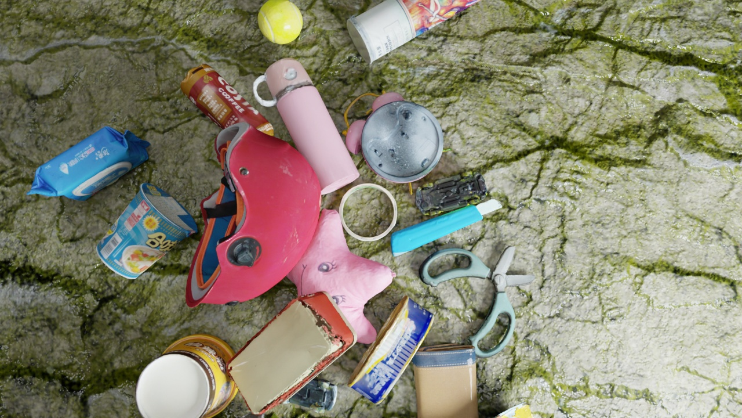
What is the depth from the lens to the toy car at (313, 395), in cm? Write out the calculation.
Edges: (284, 402), (335, 401)
True span parallel to the image plane: about 7.2 cm
Apparent span = sqrt((335 - 284)^2 + (402 - 401)^2) = 51 px
Focal length: about 530 px
Distance = focal length * true span / apparent span = 530 * 7.2 / 51 = 74.8 cm
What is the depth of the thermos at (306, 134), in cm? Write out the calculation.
Edges: (268, 66), (350, 183)
True span parallel to the image plane: about 20.6 cm
Apparent span = sqrt((350 - 268)^2 + (183 - 66)^2) = 143 px
Distance = focal length * true span / apparent span = 530 * 20.6 / 143 = 76.3 cm
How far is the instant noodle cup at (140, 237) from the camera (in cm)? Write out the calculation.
Edges: (175, 199), (120, 275)
True span parallel to the image plane: about 13.1 cm
Apparent span = sqrt((175 - 120)^2 + (275 - 199)^2) = 94 px
Distance = focal length * true span / apparent span = 530 * 13.1 / 94 = 73.9 cm
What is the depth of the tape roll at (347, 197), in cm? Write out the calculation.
Edges: (338, 212), (397, 212)
True span parallel to the image plane: about 8.7 cm
Apparent span = 397 - 338 = 59 px
Distance = focal length * true span / apparent span = 530 * 8.7 / 59 = 78.2 cm
